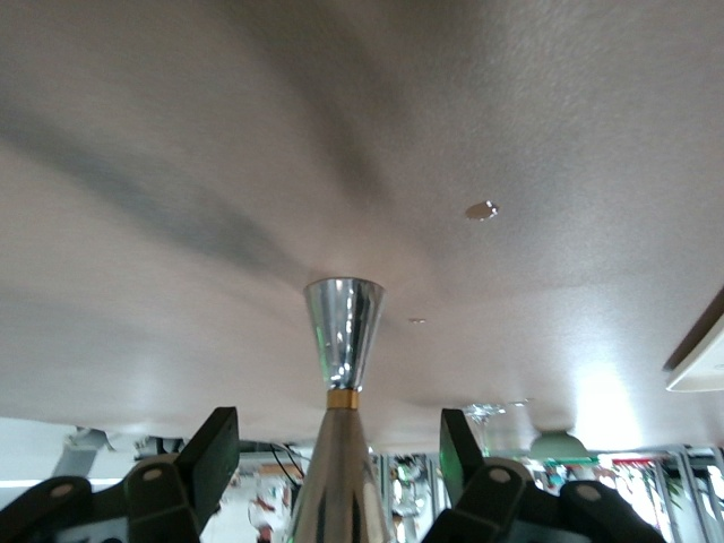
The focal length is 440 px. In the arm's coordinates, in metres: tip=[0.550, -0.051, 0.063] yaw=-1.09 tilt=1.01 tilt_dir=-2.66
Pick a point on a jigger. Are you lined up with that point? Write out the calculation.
Jigger: at (344, 339)
Going straight down, the gripper lands at: (338, 272)
Offset right in the picture ≈ 0.001 m
Offset up in the picture ≈ -0.022 m
Picture right, in the arm's axes = (cos(yaw), sin(yaw)) = (cos(-1.09), sin(-1.09)) = (0.462, -0.887)
Picture up, in the arm's axes = (-sin(yaw), cos(yaw)) = (0.887, 0.462)
Move = offset right × picture right + offset up × picture up = 0.001 × (0.462, -0.887) + (-0.022) × (0.887, 0.462) = (-0.019, -0.011) m
New position = tip + move = (0.550, -0.051) + (-0.019, -0.011) = (0.531, -0.062) m
Length of the move = √((-0.019)² + (-0.011)²) = 0.022 m
Lined up (within 0.02 m)? 0.022 ≥ 0.02, so no
